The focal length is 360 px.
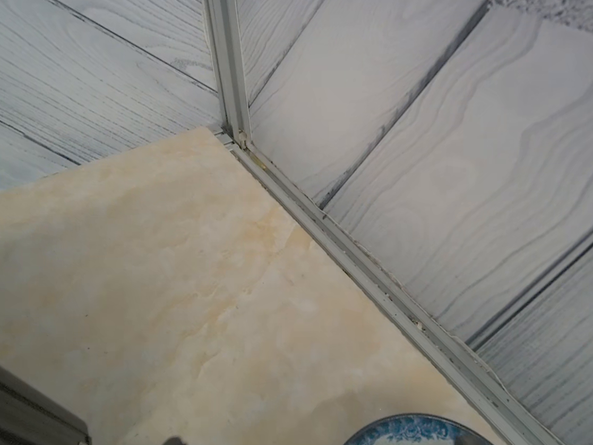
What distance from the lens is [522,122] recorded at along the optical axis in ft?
0.69

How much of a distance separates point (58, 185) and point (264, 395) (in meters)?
0.33

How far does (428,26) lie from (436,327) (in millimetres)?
214

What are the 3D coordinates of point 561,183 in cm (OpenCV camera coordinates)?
(15.9, -2.2, 20.3)

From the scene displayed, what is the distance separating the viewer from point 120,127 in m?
0.45

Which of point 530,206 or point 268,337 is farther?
point 268,337

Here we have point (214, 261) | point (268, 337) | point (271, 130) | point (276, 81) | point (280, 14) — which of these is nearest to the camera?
point (268, 337)

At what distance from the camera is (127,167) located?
441 millimetres

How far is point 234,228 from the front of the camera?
14.41 inches

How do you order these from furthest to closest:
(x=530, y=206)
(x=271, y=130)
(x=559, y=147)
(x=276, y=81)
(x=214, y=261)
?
(x=271, y=130) → (x=276, y=81) → (x=214, y=261) → (x=530, y=206) → (x=559, y=147)

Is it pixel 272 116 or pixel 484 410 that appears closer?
pixel 484 410

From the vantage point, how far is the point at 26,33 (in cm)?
37.2

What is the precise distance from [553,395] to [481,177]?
164mm

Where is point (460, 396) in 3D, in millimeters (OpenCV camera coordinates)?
(119, 117, 244)

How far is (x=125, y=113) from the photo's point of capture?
0.45m

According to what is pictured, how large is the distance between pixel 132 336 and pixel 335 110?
262 millimetres

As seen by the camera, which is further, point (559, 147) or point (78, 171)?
point (78, 171)

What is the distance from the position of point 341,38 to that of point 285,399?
28.4cm

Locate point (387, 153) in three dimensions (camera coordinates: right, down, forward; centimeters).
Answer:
(8.3, -5.7, 31.7)

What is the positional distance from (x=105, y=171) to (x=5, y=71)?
119 mm

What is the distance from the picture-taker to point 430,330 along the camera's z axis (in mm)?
286

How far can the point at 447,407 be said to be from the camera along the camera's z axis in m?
0.24

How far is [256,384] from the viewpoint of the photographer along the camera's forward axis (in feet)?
0.84
